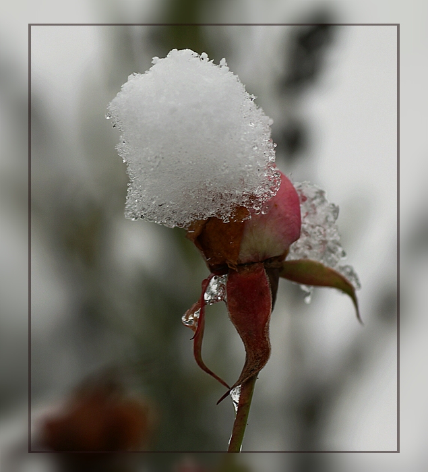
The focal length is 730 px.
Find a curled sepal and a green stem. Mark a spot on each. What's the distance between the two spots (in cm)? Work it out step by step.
Curled sepal: at (251, 316), depth ≈ 12.4 cm
Green stem: at (242, 415), depth ≈ 12.5 cm
Gap in the image plane ≈ 1.7 cm
Depth gap = 12.5 - 12.4 = 0.1 cm
Straight-line distance = √(gap in the image plane² + depth gap²) = √(1.7² + 0.1²) = 1.7 cm
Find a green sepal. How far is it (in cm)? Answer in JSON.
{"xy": [318, 277], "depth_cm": 13.4}
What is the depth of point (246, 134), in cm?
11.5
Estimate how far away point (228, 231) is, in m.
0.12
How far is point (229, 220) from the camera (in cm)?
12.0
